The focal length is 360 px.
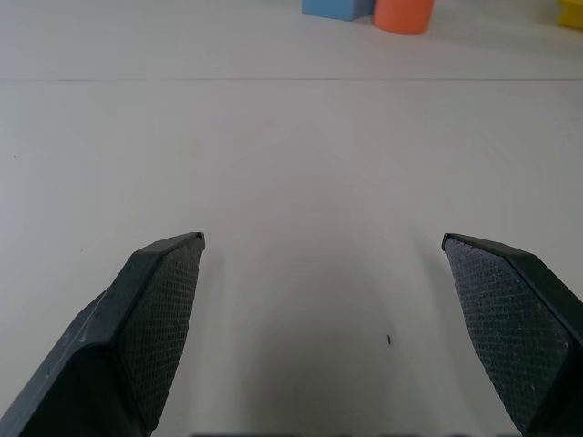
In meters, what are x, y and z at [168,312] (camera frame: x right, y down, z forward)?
(-0.026, 0.020, 0.075)

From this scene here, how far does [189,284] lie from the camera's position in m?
0.09

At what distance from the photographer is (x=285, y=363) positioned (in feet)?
0.33

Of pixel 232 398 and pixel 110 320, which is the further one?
pixel 232 398

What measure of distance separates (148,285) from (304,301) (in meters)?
0.06

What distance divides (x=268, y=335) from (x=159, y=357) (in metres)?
0.04

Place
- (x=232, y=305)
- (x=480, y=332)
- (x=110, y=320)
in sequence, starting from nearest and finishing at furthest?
1. (x=110, y=320)
2. (x=480, y=332)
3. (x=232, y=305)

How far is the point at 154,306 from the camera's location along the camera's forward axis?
69 millimetres

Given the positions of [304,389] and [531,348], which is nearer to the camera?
[531,348]

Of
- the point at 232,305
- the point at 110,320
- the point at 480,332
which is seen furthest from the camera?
the point at 232,305

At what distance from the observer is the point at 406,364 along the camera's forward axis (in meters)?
0.10

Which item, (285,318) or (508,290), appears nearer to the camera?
(508,290)

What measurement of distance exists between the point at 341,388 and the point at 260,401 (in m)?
0.02

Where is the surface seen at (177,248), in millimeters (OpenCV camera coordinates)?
(-27, 7, 84)

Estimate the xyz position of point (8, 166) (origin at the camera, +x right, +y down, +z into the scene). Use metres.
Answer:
(-0.128, -0.024, 0.159)

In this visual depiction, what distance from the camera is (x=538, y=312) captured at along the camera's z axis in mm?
64

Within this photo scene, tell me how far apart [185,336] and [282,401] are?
1.27 inches

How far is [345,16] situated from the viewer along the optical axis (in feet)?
1.06

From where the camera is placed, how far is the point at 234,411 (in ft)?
0.30

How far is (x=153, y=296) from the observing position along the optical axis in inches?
2.70

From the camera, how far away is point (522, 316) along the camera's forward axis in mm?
68

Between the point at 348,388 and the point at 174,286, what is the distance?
2.18 inches

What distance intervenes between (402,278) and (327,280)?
2.6 centimetres
